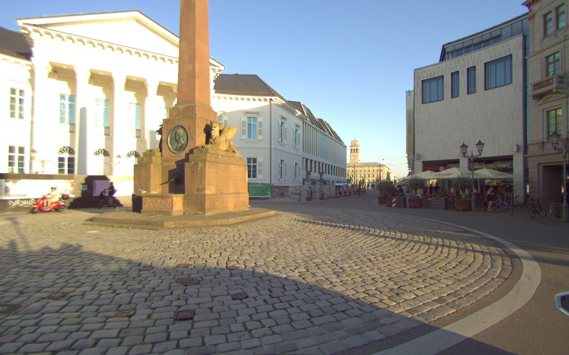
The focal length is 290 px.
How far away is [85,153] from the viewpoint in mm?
27401

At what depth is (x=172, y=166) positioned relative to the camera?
37.3 feet

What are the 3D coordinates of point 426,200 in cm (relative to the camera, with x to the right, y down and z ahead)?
(1292, 182, 2690)

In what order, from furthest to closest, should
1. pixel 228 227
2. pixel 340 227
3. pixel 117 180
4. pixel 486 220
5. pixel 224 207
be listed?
pixel 117 180
pixel 486 220
pixel 224 207
pixel 340 227
pixel 228 227

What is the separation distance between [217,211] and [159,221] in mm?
2214

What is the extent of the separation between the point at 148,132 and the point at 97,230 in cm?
2458

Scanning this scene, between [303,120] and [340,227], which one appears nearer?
[340,227]

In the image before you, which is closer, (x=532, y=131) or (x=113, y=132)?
(x=532, y=131)

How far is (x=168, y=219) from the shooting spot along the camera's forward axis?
8691 mm

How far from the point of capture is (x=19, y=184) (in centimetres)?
1977

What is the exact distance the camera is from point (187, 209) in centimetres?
1035

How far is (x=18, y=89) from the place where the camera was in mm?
30873

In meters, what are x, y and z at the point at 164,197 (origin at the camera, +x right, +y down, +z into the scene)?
(-4.27, 0.59, 10.21)

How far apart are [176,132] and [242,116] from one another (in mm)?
27990

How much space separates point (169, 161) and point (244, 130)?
27.8 m

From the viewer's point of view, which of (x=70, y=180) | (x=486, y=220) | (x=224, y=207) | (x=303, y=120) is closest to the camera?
(x=224, y=207)

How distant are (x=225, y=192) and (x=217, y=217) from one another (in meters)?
2.16

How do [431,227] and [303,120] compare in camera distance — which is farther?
[303,120]

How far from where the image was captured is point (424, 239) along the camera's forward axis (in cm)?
782

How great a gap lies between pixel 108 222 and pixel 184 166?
114 inches

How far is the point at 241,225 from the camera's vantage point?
356 inches

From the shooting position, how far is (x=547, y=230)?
32.8 feet

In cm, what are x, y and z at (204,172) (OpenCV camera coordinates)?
(-286, -23, 1012)
